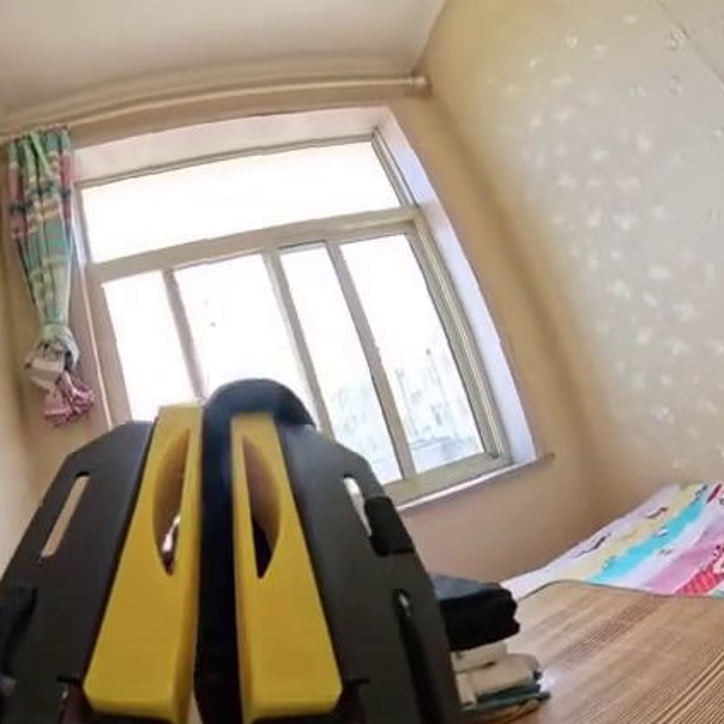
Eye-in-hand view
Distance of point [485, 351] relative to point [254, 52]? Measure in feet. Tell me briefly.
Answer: Estimated: 6.2 ft.
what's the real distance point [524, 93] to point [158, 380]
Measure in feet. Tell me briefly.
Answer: 6.9 ft
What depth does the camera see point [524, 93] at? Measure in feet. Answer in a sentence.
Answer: The camera is 6.7 ft from point [524, 93].
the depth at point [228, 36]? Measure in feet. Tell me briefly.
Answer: Roughly 6.7 ft.
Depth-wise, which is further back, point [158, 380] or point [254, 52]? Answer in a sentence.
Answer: Point [254, 52] lies farther out.
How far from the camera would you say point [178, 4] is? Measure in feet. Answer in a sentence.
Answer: That's 5.7 ft.
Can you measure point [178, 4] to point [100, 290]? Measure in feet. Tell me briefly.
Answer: Somewhere around 4.6 ft.
